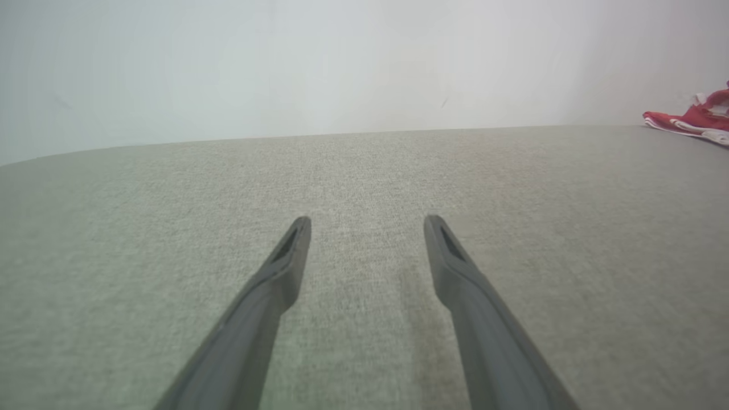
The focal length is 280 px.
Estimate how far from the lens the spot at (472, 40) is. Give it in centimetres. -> 45.1
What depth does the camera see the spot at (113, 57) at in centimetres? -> 36.5
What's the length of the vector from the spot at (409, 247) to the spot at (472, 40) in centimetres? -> 46.1
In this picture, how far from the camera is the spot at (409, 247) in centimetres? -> 14.7
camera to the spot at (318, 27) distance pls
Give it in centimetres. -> 40.2
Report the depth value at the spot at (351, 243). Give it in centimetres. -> 15.1
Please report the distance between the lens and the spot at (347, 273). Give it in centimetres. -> 13.1
